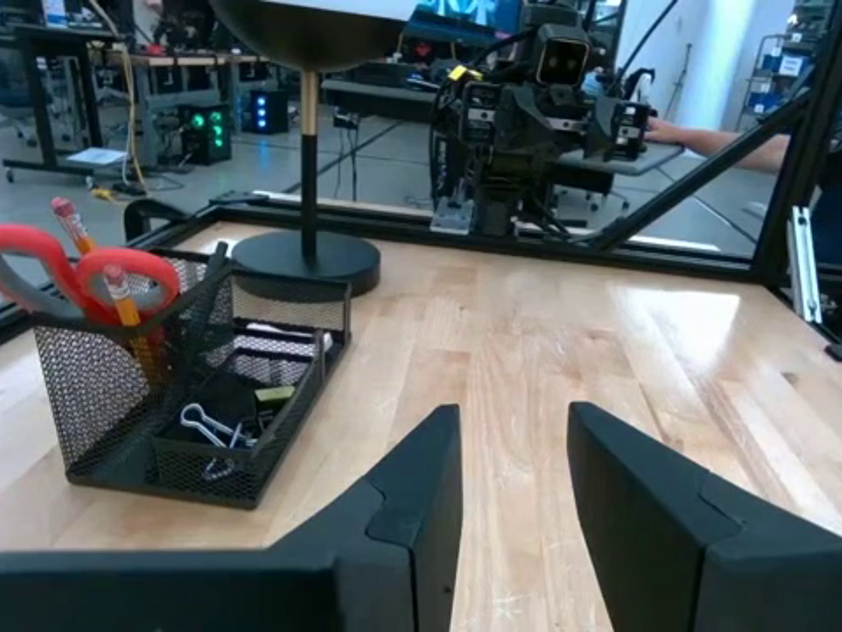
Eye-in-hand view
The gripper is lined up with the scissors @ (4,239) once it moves 18 cm to the left and 1 cm up.
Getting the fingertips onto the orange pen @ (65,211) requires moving 17 cm to the left, 2 cm up and 14 cm forward.
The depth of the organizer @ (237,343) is 37 cm.
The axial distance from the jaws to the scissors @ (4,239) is 11 cm.
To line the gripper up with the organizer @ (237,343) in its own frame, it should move 16 cm to the left and 9 cm down.
